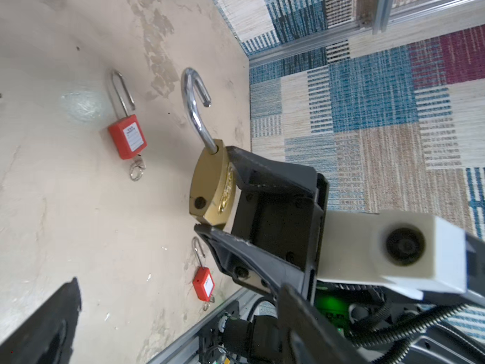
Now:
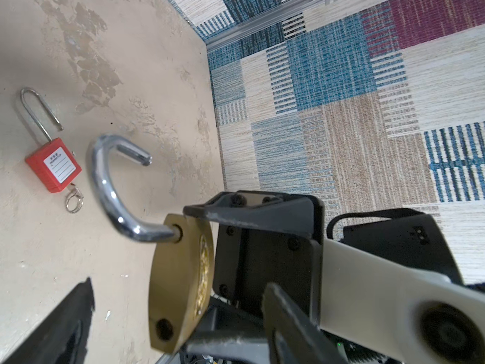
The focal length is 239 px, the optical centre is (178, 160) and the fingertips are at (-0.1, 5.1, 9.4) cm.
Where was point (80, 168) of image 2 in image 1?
[146, 144]
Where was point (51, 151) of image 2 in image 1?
[128, 124]
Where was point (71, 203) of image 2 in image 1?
[134, 172]
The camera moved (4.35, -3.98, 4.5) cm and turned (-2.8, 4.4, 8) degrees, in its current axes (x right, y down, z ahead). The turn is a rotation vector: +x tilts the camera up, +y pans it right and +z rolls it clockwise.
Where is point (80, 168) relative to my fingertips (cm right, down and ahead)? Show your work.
In image 1: (146, 144)
Lens distortion: small
Without the rotation = (146, 144) rotated by (2.8, -4.4, -8) degrees = (124, 138)
Shift in x = 124 - 80 = 44 px
Pixels from centre = 124 - 178 = -54 px
Depth = (focal length * move right - pixels from centre * move ahead) / shift = (239 * 4.35 - (-54) * 4.5) / 44 = (1039.65 - (-243)) / 44 = 1282.65 / 44 = 29.2 cm
Right of the camera = (x - centre x) * depth / focal length = (80 - 178) * 29.2 / 239 = -12.0 cm
Down from the camera = (y - centre y) * depth / focal length = (168 - 160) * 29.2 / 239 = 1.0 cm
From the fingertips = (right, down, depth) - fingertips = (-12.0, 1.0, 29.2) - (-0.1, 5.1, 9.4) = (-11.9, -4.1, 19.8) cm
If I closed now, would that point be between the fingertips? no
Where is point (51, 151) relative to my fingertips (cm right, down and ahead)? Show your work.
In image 1: (128, 124)
Lens distortion: small
Without the rotation = (128, 124) rotated by (2.8, -4.4, -8) degrees = (103, 120)
Shift in x = 103 - 51 = 52 px
Pixels from centre = 103 - 178 = -75 px
Depth = (focal length * move right - pixels from centre * move ahead) / shift = (239 * 4.35 - (-75) * 4.5) / 52 = (1039.65 - (-337.5)) / 52 = 1377.15 / 52 = 26.5 cm
Right of the camera = (x - centre x) * depth / focal length = (51 - 178) * 26.5 / 239 = -14.1 cm
Down from the camera = (y - centre y) * depth / focal length = (151 - 160) * 26.5 / 239 = -1.0 cm
From the fingertips = (right, down, depth) - fingertips = (-14.1, -1.0, 26.5) - (-0.1, 5.1, 9.4) = (-14.0, -6.1, 17.1) cm
If I closed now, would that point be between the fingertips? no
